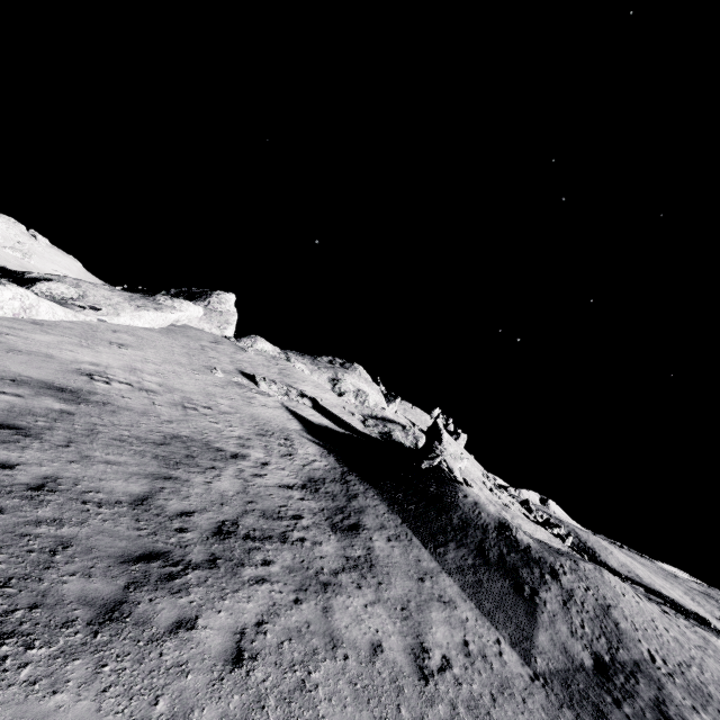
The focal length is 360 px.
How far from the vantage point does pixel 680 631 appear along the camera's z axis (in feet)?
53.7

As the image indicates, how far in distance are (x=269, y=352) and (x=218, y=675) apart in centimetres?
3782

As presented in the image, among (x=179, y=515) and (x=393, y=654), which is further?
(x=179, y=515)

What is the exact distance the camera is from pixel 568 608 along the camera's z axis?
12984 mm

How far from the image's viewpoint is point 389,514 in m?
16.3

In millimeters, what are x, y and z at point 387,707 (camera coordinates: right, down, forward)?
(480, 6040, 6266)

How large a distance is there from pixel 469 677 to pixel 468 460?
53.6 meters

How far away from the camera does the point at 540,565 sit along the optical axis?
15.1 metres

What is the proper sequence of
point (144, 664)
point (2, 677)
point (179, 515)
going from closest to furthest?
point (2, 677)
point (144, 664)
point (179, 515)

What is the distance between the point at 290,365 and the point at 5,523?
35850 mm

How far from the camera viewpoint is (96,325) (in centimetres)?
2248

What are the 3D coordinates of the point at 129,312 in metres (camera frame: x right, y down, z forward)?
(-17.13, -3.56, 26.81)

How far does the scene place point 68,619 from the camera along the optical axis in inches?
204

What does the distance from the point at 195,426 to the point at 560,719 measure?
51.1ft

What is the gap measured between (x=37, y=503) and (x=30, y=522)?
768mm

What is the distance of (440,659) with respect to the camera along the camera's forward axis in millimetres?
8344

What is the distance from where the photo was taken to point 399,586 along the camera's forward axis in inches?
429

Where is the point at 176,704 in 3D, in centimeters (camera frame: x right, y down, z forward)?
(-240, 450, 470)

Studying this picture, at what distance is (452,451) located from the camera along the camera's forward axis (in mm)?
28422

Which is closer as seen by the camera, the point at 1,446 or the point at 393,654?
the point at 393,654

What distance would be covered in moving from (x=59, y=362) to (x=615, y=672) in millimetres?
22934

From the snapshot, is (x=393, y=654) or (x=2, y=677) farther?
(x=393, y=654)

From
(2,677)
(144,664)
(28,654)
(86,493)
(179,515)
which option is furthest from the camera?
(179,515)
